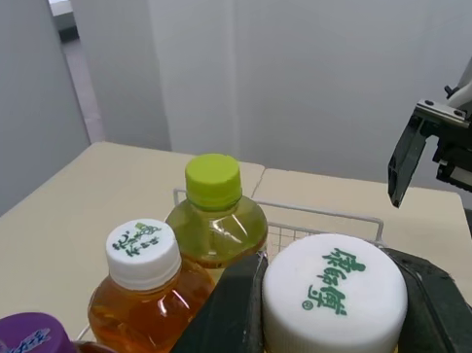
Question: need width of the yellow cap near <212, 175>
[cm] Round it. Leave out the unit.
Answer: 3

